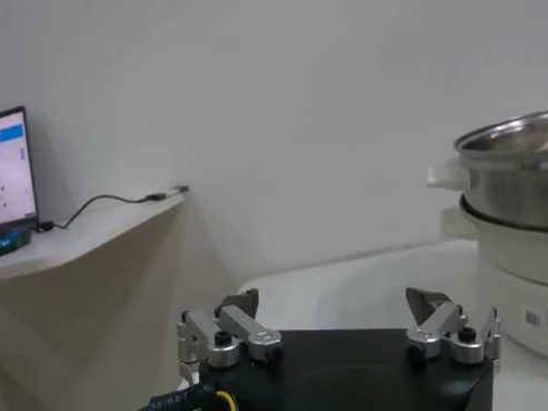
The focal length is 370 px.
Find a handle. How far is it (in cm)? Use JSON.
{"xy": [449, 175], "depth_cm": 40.7}
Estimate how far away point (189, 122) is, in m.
0.732
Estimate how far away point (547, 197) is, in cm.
30.7
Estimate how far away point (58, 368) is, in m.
0.945
